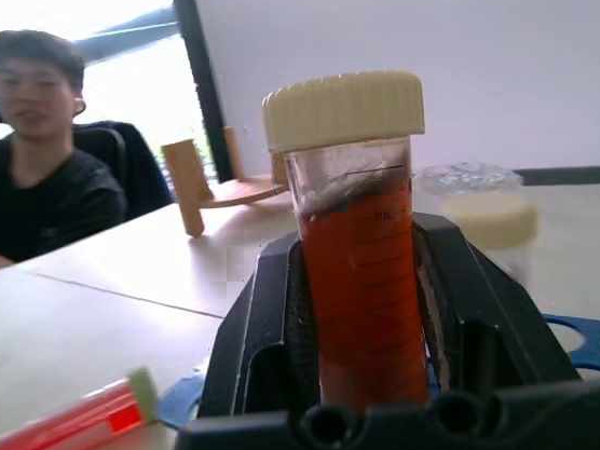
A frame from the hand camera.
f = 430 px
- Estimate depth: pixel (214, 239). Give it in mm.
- Its depth is about 627 mm.
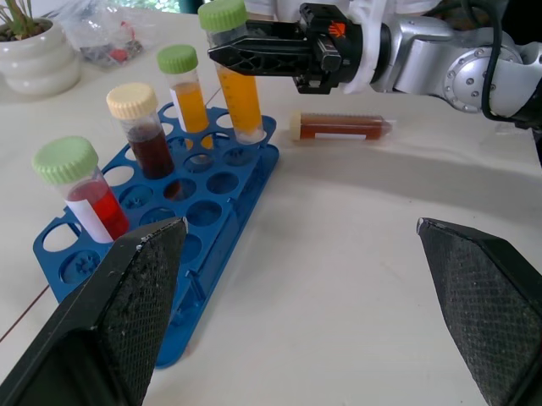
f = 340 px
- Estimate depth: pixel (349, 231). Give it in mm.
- Its depth is about 298 mm.
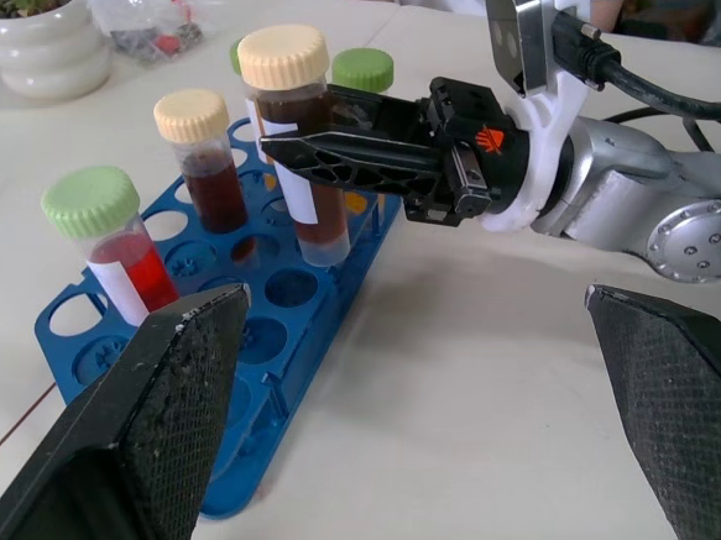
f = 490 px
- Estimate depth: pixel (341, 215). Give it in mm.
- Its depth is about 249 mm.
